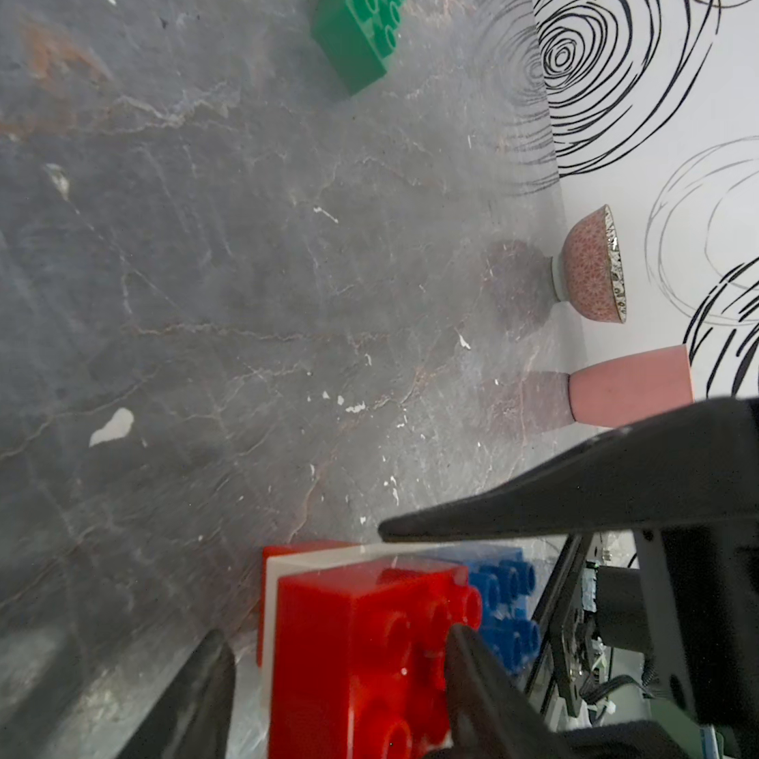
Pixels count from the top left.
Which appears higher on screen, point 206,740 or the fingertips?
The fingertips.

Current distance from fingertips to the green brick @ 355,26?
Approximately 207 mm.

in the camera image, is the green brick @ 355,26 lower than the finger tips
No.

